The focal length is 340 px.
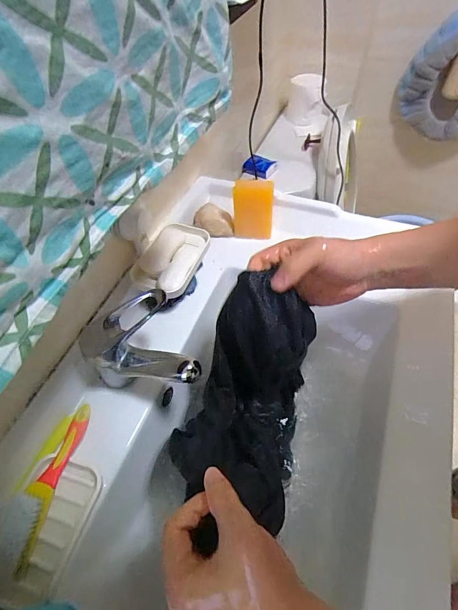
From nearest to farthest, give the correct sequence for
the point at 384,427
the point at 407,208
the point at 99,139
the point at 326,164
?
the point at 99,139, the point at 384,427, the point at 326,164, the point at 407,208

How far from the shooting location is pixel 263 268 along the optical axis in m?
0.392

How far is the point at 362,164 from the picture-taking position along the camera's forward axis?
1334mm

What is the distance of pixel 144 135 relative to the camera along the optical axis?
0.684 ft

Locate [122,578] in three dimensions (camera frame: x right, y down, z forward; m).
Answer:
(-0.118, 0.304, 0.382)

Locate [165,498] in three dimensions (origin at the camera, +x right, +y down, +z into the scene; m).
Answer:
(-0.087, 0.267, 0.473)

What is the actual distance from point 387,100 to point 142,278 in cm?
119.6

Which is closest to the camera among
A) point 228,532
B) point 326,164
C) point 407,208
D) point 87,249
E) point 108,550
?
point 87,249

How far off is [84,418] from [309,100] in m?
1.011

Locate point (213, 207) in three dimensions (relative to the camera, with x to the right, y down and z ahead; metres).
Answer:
(-0.028, -0.176, 0.619)

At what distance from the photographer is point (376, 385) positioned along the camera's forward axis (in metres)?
0.515

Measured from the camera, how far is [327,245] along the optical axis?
356 millimetres

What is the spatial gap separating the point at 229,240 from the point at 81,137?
0.465 metres

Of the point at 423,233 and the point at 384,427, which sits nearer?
the point at 423,233

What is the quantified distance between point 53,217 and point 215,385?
0.309 meters

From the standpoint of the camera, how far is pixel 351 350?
0.546 meters

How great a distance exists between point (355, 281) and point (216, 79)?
23.6cm

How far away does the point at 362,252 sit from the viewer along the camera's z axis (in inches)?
14.54

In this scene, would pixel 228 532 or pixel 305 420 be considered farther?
pixel 305 420

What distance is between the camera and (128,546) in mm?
420

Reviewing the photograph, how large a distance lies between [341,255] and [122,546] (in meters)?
0.428

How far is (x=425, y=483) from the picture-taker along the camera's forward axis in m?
0.419

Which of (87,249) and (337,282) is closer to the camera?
(87,249)
